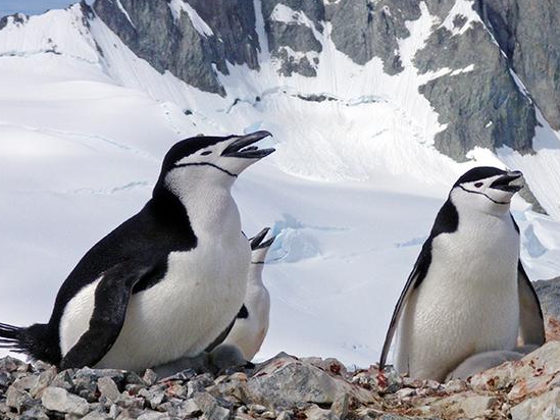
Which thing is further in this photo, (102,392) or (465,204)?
(465,204)

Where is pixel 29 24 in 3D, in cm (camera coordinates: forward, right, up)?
(6671, -1588, 1172)

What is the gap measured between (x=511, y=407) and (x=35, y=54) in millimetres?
61513

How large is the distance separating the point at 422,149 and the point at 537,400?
74.3m

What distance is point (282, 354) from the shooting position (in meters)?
4.18

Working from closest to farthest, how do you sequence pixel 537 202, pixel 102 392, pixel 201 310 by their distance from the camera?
pixel 102 392
pixel 201 310
pixel 537 202

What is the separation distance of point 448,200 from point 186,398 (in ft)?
8.35

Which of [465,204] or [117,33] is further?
[117,33]

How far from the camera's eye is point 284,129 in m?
72.4

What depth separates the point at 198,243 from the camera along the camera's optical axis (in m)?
4.14

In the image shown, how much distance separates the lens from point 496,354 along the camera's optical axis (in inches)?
208

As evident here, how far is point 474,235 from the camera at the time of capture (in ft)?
17.8

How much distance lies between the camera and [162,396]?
346 centimetres

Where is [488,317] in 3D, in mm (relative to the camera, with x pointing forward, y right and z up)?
(5493, 1077, -557)

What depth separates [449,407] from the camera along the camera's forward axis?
3.84 metres

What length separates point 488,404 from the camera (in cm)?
378

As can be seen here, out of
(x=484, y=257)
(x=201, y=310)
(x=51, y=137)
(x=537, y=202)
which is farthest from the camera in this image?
(x=537, y=202)

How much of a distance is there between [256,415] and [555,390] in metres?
1.01

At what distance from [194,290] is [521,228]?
34.3 m

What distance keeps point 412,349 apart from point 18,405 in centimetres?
282

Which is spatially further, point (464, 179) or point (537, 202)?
point (537, 202)

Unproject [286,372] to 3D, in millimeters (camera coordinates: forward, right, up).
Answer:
(3628, 21, -558)

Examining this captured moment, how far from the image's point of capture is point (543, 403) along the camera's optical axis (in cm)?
356
